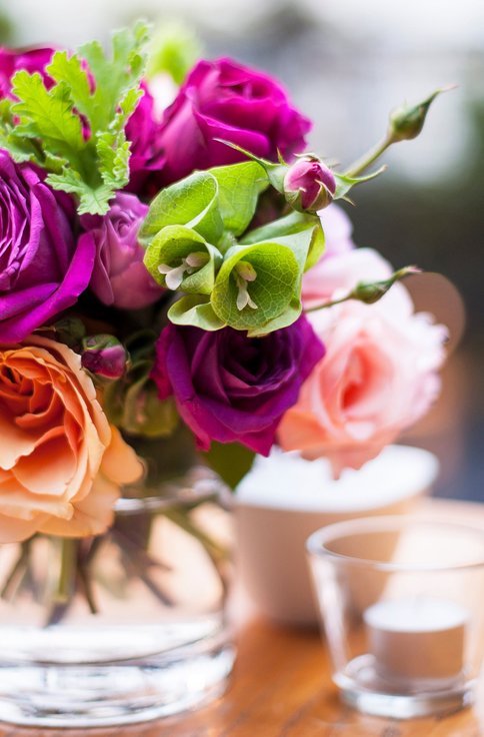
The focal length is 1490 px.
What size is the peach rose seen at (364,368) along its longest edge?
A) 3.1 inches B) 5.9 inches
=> A) 3.1 inches
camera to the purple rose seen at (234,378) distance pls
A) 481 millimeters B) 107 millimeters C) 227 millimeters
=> A) 481 millimeters
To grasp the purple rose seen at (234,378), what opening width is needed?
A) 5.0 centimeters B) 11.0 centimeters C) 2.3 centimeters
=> A) 5.0 centimeters
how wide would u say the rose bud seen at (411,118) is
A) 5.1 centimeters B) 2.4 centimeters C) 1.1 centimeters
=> C) 1.1 centimeters
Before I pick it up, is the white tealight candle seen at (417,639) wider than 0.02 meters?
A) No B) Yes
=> B) Yes
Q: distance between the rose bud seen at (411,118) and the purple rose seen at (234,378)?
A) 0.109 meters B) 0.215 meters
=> A) 0.109 meters
